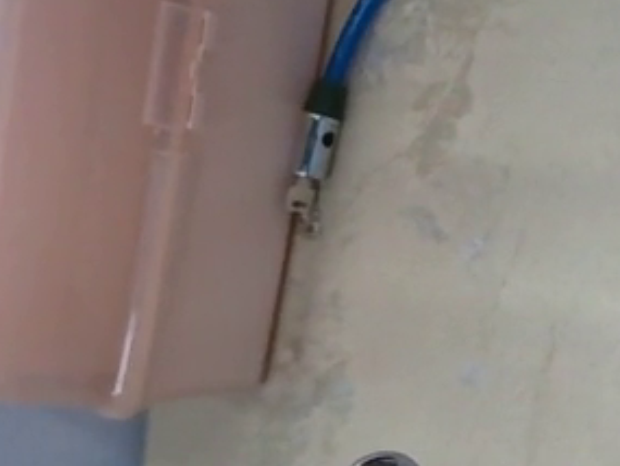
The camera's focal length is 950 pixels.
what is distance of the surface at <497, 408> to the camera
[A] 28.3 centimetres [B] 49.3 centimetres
B

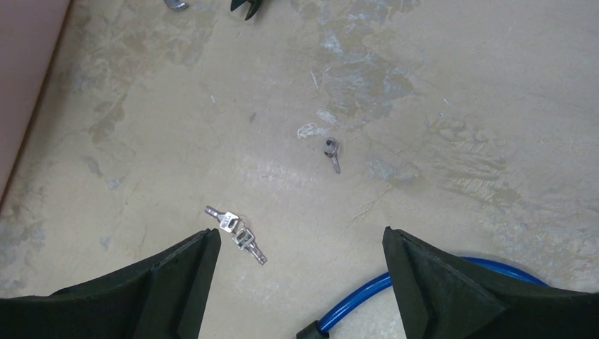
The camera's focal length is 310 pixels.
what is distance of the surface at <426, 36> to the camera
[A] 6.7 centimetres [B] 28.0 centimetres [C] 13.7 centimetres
B

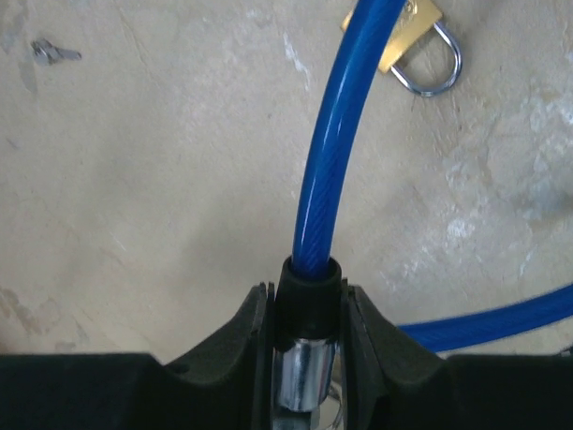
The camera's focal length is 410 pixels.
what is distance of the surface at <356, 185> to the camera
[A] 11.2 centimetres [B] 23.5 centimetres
B

